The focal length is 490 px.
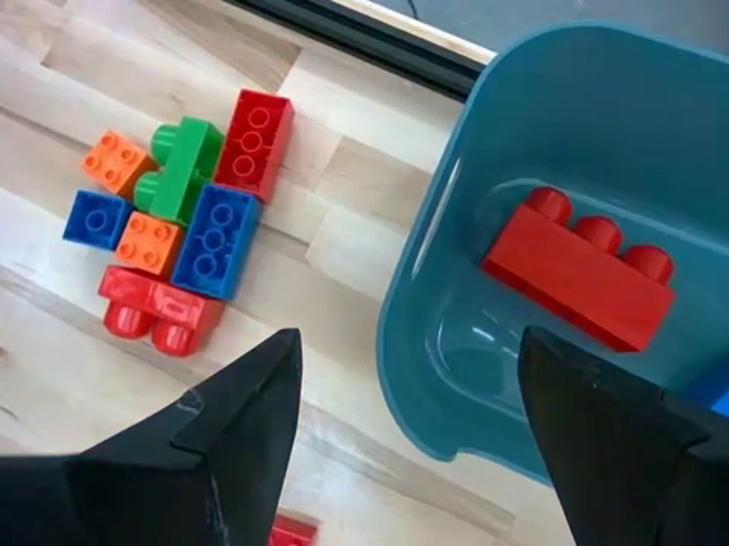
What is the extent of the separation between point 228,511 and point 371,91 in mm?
303

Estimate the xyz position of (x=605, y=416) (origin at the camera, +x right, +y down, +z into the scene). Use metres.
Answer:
(0.036, 0.022, 0.074)

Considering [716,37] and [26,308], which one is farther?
[716,37]

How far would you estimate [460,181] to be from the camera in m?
0.245

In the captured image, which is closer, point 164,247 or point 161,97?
point 164,247

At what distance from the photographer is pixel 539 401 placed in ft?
0.310

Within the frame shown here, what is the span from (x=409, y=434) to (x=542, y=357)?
9.2 centimetres

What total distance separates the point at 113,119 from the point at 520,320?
29.8 centimetres

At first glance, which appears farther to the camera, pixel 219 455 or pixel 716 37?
pixel 716 37

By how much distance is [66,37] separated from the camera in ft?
1.140

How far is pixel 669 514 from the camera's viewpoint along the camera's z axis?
6.2cm

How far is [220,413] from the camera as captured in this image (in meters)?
0.068

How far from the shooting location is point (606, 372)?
81 millimetres

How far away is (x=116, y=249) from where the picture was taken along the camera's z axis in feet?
0.987

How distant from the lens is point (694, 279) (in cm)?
28.8

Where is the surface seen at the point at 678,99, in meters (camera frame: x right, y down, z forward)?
(0.138, -0.076, 0.211)

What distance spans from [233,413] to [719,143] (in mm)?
254

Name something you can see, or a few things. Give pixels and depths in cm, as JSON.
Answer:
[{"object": "red brick", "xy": [582, 273], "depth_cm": 26.1}]
